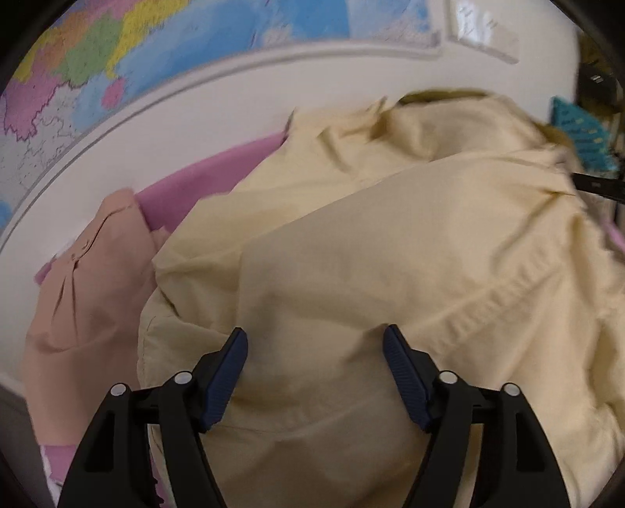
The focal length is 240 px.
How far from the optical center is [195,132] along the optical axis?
21.7 centimetres

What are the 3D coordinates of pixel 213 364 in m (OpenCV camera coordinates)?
(-0.039, 0.038, 0.085)

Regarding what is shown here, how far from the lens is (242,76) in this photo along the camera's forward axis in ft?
0.62

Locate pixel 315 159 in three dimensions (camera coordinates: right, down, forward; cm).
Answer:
(0.4, -11.4, 23.3)

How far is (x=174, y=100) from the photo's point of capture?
178 millimetres

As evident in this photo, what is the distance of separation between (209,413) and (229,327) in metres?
0.07

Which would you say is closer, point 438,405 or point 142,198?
point 438,405

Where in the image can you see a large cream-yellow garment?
(371, 242)

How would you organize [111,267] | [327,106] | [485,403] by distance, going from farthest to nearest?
[327,106] > [111,267] > [485,403]

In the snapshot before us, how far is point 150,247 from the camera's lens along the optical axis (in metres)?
0.18

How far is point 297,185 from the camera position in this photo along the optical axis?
0.681 feet

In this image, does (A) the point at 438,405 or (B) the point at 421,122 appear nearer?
(A) the point at 438,405

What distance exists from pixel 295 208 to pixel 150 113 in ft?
0.66

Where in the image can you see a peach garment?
[86, 297]

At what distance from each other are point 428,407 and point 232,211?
0.17 meters

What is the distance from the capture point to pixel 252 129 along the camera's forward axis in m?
0.24

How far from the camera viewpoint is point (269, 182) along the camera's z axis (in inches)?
8.23

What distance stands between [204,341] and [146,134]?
0.24 m

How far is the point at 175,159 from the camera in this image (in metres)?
0.23

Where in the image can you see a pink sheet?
(203,184)
